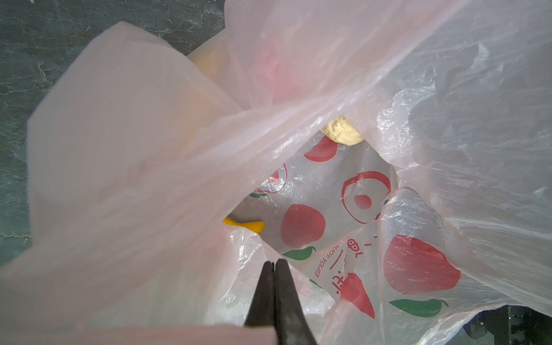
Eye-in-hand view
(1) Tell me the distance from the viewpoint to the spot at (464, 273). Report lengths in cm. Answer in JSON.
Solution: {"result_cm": 15.2}
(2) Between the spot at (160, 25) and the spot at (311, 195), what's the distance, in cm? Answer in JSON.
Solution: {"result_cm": 24.6}
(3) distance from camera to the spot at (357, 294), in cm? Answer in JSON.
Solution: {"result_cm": 18.4}
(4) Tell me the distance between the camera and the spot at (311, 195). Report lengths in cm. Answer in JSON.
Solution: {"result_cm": 26.0}
